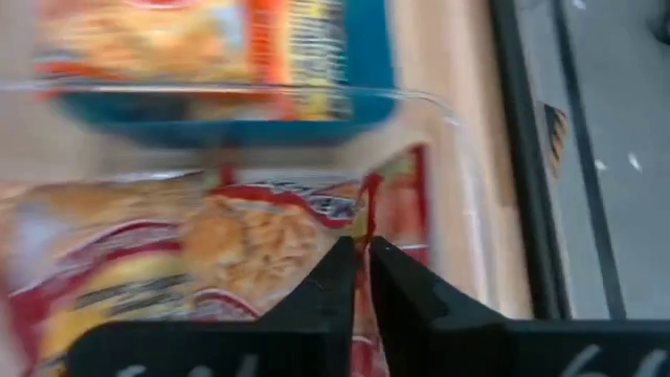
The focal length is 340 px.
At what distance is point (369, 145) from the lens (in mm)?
265

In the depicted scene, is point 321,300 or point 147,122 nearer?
point 321,300

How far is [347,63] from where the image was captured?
8.95 inches

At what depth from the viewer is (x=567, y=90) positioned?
50.87 inches

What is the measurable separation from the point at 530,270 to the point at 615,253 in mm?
1278

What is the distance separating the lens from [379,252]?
3.58 inches

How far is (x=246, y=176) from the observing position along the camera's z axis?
0.811 feet

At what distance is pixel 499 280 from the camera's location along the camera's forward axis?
268 mm

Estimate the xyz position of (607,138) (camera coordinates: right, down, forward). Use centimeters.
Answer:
(104.9, -19.7, 128.4)

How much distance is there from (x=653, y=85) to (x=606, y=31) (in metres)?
0.284

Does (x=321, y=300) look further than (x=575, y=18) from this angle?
No

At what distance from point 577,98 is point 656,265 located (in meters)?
0.669

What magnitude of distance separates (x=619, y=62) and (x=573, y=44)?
209mm

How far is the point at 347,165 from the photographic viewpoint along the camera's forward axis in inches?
10.33

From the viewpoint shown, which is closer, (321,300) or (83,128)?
(321,300)

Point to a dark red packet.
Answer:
(366, 214)

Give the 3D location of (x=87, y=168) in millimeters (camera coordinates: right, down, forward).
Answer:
(-171, -15, 234)

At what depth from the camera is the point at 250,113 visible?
0.646 ft
